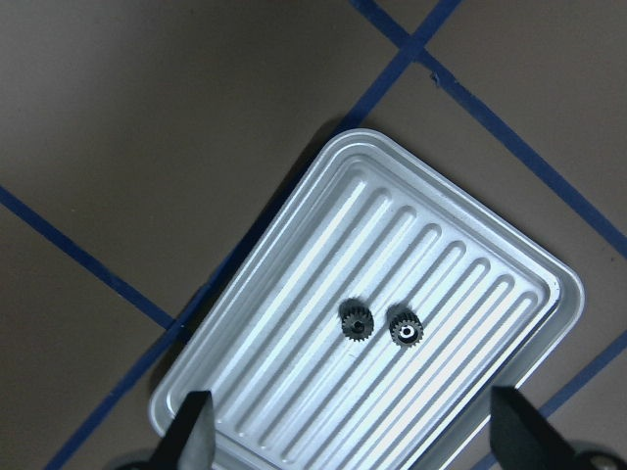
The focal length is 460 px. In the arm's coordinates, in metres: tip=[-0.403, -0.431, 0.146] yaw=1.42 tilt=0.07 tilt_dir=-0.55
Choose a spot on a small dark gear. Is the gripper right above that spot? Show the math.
Small dark gear: pixel (406, 327)
Where the gripper would land: (339, 282)
Offset right in the image ~ 0.044 m
Offset up in the image ~ -0.029 m
Image right, in the arm's axes = (cos(yaw), sin(yaw)) = (cos(1.42), sin(1.42)) = (0.150, 0.989)
Image up, in the arm's axes = (-sin(yaw), cos(yaw)) = (-0.989, 0.150)
Move = offset right * image right + offset up * image up = 0.044 * (0.150, 0.989) + (-0.029) * (-0.989, 0.150) = (0.035, 0.039) m
Goal = tip + move = (-0.403, -0.431) + (0.035, 0.039) = (-0.368, -0.392) m
Length of the move = sqrt(0.035**2 + 0.039**2) = 0.052 m
Lined up (within 0.02 m)? 0.052 >= 0.02, so no
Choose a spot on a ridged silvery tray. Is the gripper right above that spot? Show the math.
Ridged silvery tray: pixel (373, 229)
Where the gripper would land: (339, 282)
Offset right in the image ~ 0.023 m
Offset up in the image ~ 0.036 m
Image right, in the arm's axes = (cos(yaw), sin(yaw)) = (cos(1.42), sin(1.42)) = (0.150, 0.989)
Image up, in the arm's axes = (-sin(yaw), cos(yaw)) = (-0.989, 0.150)
Move = offset right * image right + offset up * image up = 0.023 * (0.150, 0.989) + 0.036 * (-0.989, 0.150) = (-0.032, 0.028) m
Goal = tip + move = (-0.403, -0.431) + (-0.032, 0.028) = (-0.435, -0.403) m
Length of the move = sqrt((-0.032)**2 + 0.028**2) = 0.043 m
Lined up (within 0.02 m)? 0.043 >= 0.02, so no
